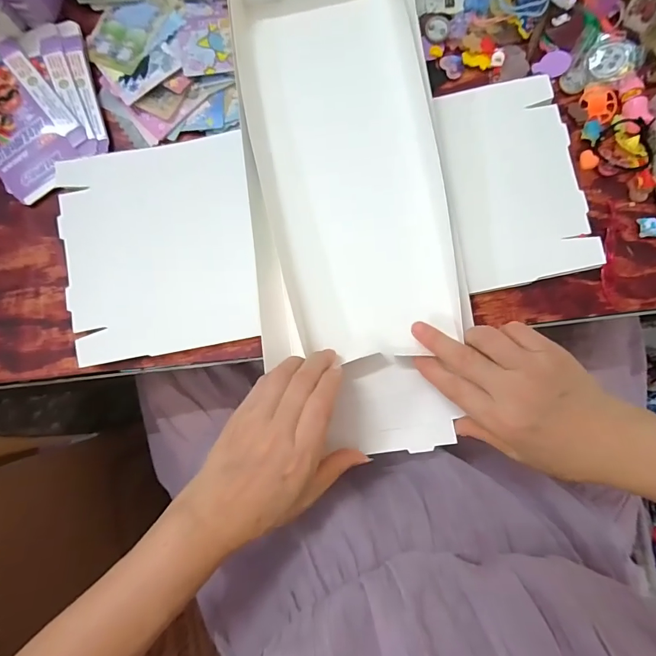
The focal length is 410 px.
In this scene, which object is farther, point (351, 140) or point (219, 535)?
point (351, 140)

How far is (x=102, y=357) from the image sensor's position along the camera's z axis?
0.353m

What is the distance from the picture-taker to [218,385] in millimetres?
449

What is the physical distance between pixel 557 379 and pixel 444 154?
21.6cm

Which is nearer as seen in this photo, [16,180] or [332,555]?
[332,555]

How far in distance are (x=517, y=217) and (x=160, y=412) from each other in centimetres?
40.4

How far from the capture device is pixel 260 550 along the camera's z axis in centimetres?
39.3

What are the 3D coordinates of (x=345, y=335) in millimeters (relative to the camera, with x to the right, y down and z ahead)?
(15, 6, 349)

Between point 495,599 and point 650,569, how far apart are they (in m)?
0.469

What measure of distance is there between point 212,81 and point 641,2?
403mm

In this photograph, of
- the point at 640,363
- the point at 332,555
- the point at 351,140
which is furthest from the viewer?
the point at 640,363

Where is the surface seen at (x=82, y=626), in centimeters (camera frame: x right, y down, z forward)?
(-14.4, 17.5, 25.3)

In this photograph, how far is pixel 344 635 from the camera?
0.707 feet

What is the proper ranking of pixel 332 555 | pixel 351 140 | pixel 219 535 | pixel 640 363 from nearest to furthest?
1. pixel 219 535
2. pixel 332 555
3. pixel 351 140
4. pixel 640 363

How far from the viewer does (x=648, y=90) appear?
37.0cm

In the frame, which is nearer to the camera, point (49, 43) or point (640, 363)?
point (49, 43)

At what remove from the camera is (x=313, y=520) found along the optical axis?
1.191ft

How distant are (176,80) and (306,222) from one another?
0.179 metres

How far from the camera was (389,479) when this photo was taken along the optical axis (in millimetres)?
364

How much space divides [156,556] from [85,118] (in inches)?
14.49

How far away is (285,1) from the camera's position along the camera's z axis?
35.9 centimetres

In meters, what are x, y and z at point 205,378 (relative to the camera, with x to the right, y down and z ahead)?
(-0.131, 0.053, 0.450)

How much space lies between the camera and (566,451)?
0.872 ft
